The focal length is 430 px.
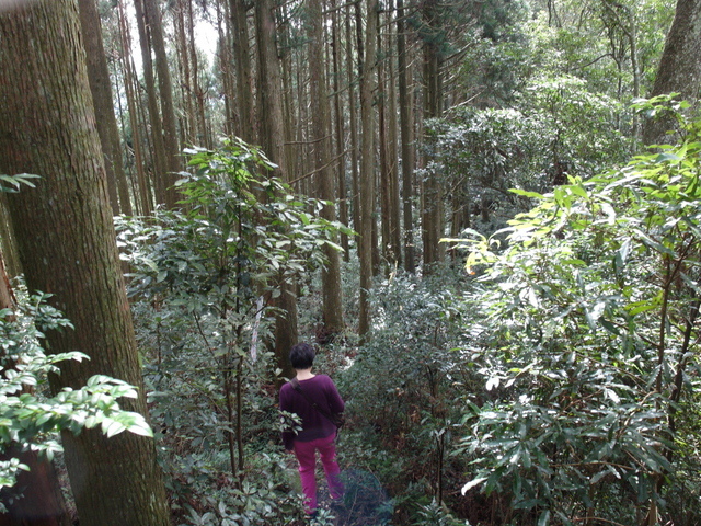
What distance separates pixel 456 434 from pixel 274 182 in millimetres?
2806

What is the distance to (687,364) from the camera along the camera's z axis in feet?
6.75

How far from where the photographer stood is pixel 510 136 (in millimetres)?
7809

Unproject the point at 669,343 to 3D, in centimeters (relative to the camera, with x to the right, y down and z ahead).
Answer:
(164, 41, 222)

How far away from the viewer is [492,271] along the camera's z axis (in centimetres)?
206

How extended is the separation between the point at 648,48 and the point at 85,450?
14.2 m

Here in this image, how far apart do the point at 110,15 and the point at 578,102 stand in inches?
735

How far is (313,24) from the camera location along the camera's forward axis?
877 cm

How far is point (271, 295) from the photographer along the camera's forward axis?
2.83m

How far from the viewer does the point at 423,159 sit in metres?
15.6

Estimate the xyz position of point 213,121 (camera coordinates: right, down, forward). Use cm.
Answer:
(-907, -935, 2847)

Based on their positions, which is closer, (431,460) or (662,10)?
(431,460)

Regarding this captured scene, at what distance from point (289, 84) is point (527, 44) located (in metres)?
7.33

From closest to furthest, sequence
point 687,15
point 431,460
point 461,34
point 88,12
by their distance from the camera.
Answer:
point 431,460 → point 687,15 → point 88,12 → point 461,34

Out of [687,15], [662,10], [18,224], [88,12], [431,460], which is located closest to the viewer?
[18,224]

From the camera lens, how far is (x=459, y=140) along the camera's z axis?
846 cm

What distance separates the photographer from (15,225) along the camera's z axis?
1.82m

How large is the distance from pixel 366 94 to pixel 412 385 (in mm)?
5518

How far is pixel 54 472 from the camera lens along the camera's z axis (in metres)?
2.72

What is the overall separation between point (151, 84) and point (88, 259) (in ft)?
31.3

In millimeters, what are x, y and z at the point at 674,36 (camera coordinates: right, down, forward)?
(3623, -2532, 4832)

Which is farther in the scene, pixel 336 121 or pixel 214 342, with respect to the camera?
pixel 336 121

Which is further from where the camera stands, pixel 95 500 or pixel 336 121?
pixel 336 121
